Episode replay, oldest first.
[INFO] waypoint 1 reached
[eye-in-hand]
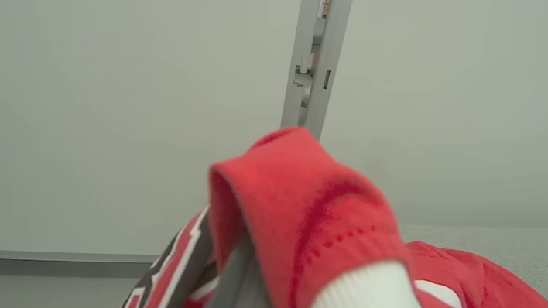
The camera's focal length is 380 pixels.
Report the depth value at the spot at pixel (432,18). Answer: 65.7 centimeters.
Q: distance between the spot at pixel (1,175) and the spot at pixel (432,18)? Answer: 80.7 centimeters.
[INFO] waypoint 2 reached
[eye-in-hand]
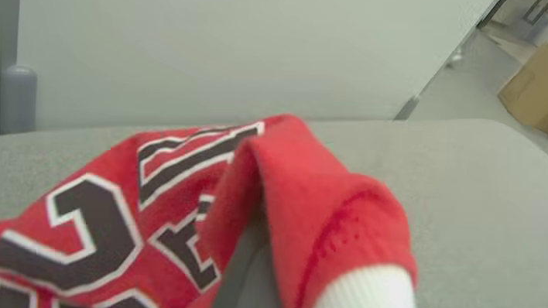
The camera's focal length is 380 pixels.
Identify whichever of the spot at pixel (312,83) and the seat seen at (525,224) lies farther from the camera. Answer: The spot at pixel (312,83).
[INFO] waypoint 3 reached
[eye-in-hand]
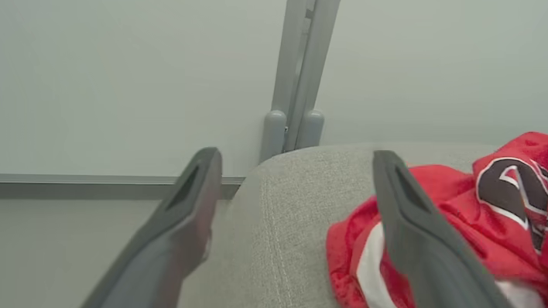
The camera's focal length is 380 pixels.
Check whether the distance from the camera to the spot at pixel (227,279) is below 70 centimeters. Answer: Yes.
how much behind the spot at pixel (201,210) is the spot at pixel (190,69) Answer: 51.1 centimeters.
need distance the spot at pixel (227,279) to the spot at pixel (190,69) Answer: 36.2 centimeters.
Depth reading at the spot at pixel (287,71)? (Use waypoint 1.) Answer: 66.3 centimeters.
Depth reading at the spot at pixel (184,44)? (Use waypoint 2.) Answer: 60.2 centimeters.
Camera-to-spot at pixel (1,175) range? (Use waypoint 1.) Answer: 66.4 centimeters.
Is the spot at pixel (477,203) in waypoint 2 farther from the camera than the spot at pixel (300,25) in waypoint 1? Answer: No.
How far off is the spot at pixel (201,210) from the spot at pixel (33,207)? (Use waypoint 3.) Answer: 76.4 centimeters.
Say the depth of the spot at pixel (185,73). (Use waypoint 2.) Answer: 64.6 centimeters.
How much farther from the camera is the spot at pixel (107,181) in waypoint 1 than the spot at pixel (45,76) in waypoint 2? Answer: 16.2 centimeters.
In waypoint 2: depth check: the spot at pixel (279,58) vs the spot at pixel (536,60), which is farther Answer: The spot at pixel (536,60).
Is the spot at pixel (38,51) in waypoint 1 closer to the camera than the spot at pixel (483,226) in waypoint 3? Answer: No.
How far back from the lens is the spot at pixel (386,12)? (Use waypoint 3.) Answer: 59.2 centimeters.
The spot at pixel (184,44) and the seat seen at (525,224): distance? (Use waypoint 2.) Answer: 57.0 centimeters.
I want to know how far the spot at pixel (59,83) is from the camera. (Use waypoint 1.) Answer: 61.4 centimeters.
